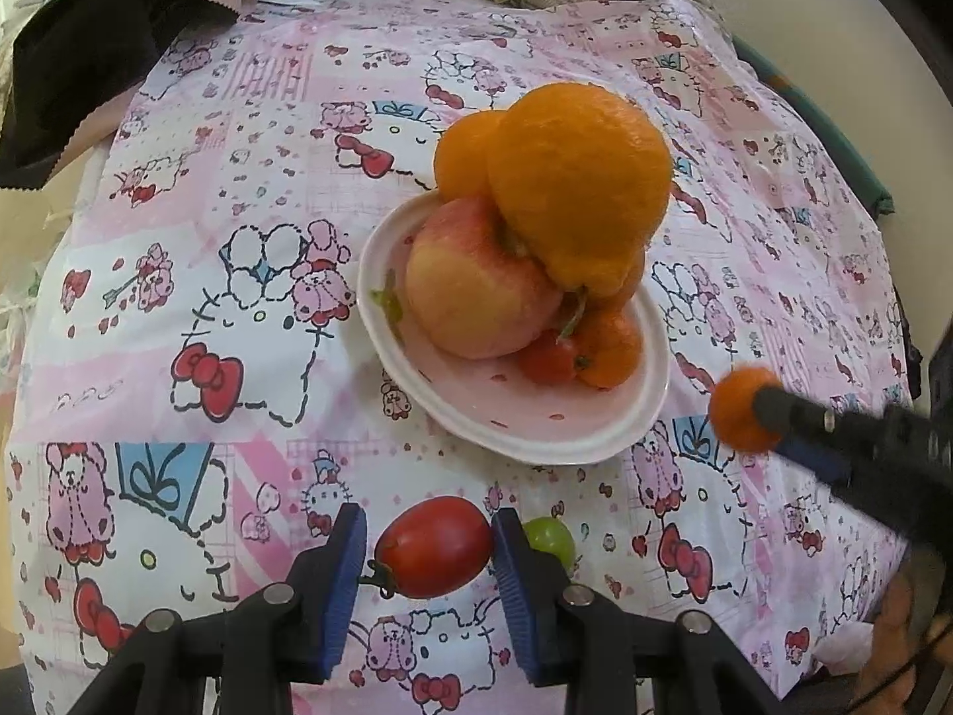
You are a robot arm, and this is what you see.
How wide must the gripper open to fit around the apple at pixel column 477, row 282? Approximately 7.7 cm.
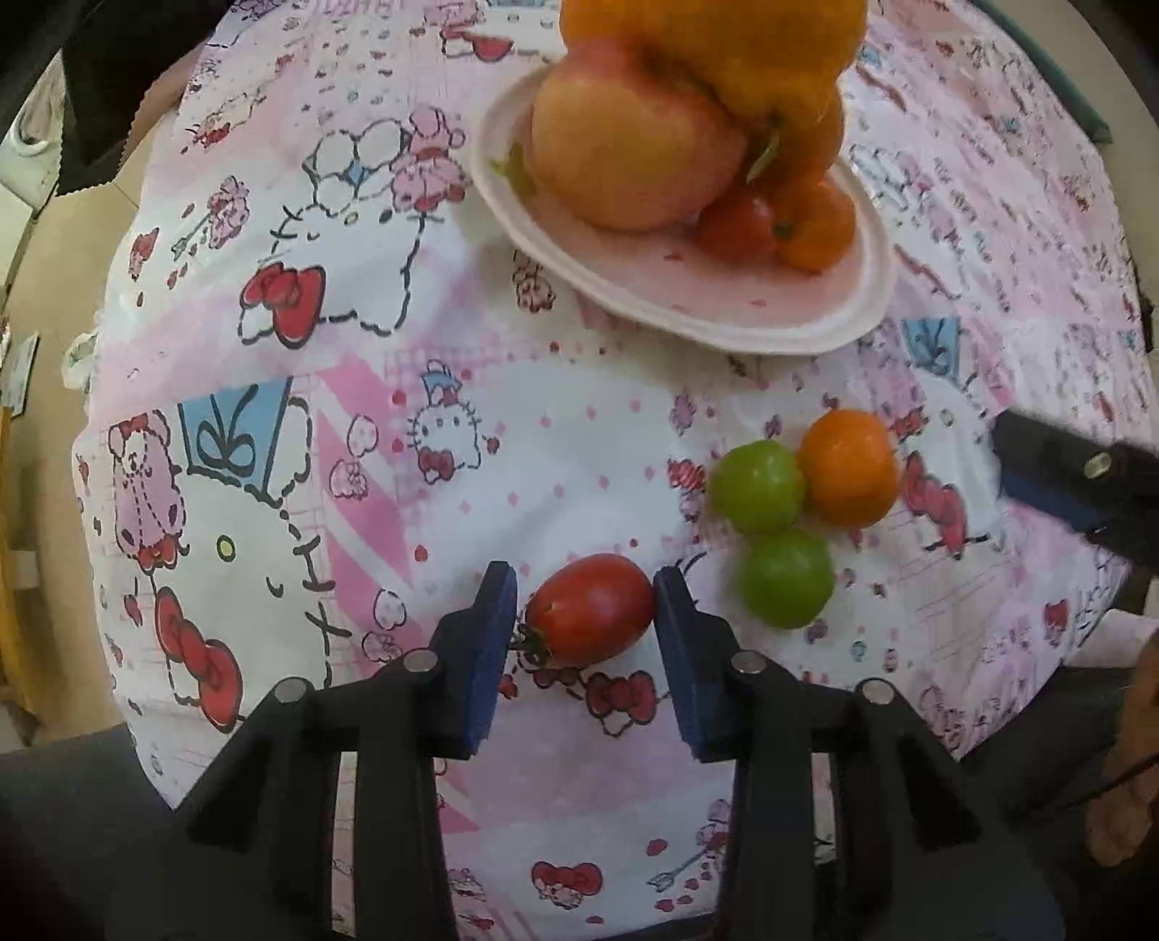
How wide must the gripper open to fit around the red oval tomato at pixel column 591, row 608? Approximately 3.4 cm.
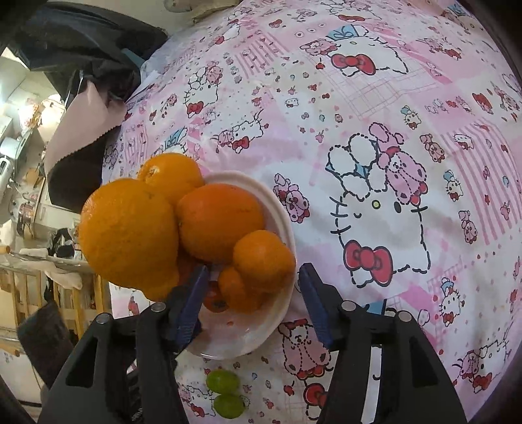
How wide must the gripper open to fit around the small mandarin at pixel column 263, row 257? Approximately 4.0 cm.
